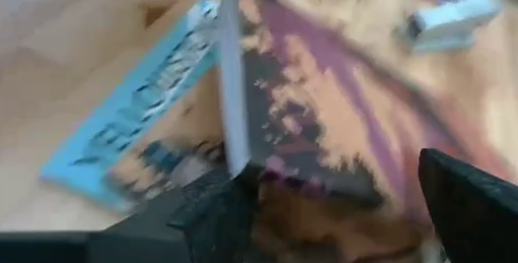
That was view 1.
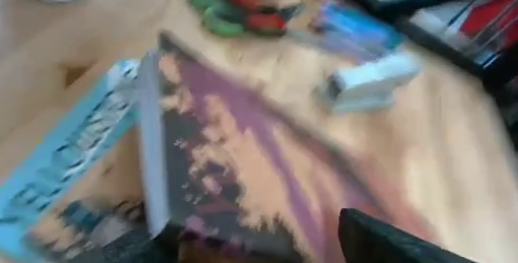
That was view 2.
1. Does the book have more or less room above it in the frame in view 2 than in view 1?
more
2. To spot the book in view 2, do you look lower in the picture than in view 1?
yes
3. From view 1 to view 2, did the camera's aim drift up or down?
up
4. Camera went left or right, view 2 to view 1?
left
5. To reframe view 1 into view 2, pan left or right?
right
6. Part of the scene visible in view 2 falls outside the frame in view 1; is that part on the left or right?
right
